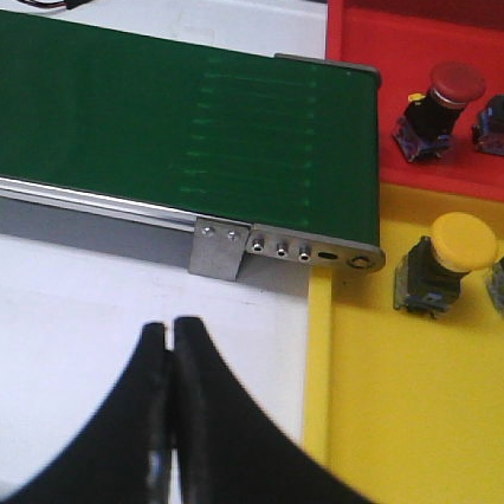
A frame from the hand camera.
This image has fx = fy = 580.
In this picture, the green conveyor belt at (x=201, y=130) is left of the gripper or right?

right

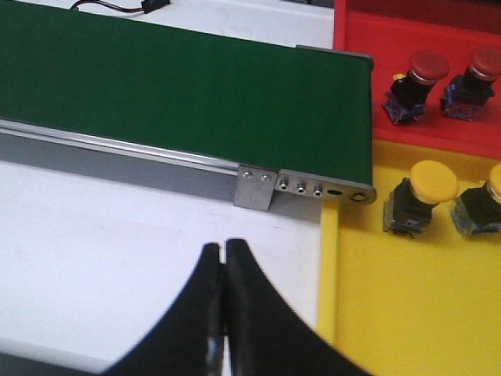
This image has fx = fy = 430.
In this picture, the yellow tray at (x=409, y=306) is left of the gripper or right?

right

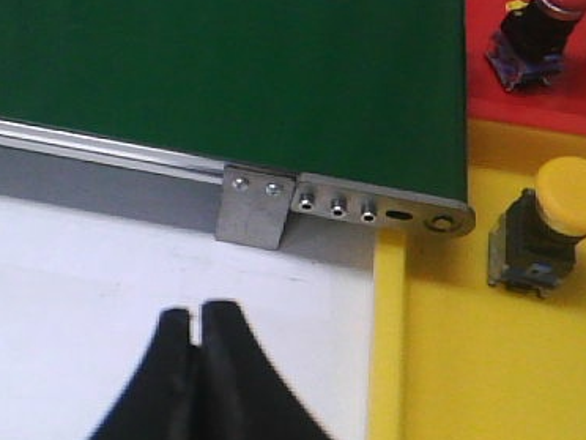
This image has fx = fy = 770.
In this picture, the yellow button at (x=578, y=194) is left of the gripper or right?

right

